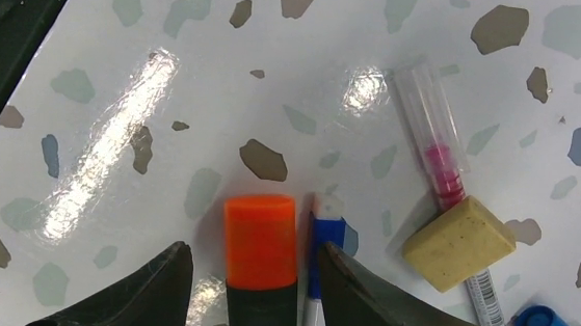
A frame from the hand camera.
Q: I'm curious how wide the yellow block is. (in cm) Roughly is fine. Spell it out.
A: Three centimetres.
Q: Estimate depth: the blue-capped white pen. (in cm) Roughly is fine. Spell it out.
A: Fifteen centimetres.
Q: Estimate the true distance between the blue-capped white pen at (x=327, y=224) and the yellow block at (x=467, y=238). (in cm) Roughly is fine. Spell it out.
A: Five centimetres.
